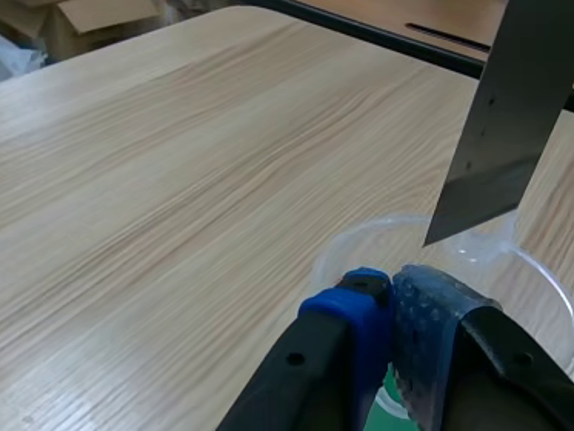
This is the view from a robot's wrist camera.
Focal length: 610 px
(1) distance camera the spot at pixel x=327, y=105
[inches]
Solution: 20.0 inches
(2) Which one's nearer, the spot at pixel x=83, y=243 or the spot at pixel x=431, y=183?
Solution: the spot at pixel x=83, y=243
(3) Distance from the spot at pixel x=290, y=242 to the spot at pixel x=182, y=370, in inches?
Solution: 4.3 inches
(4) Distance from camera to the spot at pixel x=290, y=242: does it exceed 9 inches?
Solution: yep
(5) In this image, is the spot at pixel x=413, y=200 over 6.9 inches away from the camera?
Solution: yep
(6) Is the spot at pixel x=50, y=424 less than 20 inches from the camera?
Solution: yep
